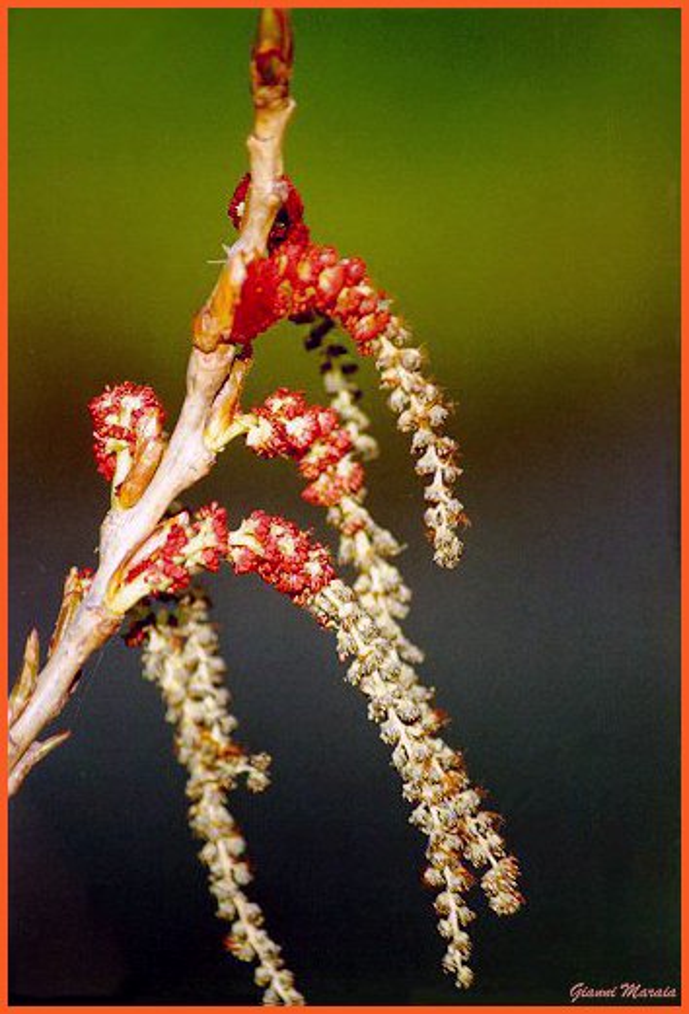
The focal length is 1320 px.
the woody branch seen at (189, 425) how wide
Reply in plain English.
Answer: My estimate is 0.5 centimeters.
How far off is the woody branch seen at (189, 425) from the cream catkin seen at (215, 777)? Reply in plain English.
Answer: Estimated: 4.2 centimeters.
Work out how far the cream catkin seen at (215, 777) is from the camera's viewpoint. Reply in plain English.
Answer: That's 15.8 centimeters.
